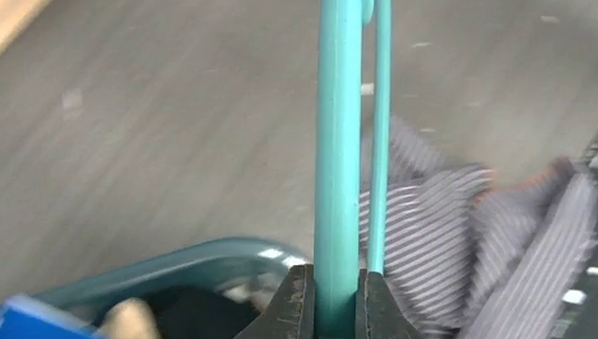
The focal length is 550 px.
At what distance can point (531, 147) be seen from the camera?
0.476 meters

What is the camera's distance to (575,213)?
0.421 meters

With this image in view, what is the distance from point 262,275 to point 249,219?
0.083m

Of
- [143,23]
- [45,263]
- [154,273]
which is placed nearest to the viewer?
[154,273]

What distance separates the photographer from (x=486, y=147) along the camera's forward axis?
0.475m

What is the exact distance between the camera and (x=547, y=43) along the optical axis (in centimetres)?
49.6

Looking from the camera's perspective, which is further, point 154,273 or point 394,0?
point 394,0

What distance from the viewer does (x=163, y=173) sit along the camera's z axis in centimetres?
45.9

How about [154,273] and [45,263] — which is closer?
[154,273]

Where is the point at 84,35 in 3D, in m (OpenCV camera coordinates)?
(-0.176, -0.110, 0.478)

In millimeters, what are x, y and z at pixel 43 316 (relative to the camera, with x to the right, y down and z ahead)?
(-146, 85, 320)

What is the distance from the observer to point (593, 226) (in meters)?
0.464

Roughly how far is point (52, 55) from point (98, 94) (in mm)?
50

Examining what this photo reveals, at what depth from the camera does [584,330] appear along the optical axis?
0.443 meters

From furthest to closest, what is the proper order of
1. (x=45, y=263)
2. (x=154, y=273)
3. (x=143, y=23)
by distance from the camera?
(x=143, y=23), (x=45, y=263), (x=154, y=273)

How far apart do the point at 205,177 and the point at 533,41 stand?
12.45 inches

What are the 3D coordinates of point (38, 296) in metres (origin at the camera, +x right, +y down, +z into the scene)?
(-0.165, 0.081, 0.356)

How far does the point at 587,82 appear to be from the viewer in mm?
491

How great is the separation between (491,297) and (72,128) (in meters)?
0.356

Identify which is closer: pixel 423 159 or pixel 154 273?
pixel 154 273

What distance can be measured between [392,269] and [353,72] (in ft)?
1.040

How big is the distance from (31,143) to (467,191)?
13.91 inches

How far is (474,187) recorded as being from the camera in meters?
0.443
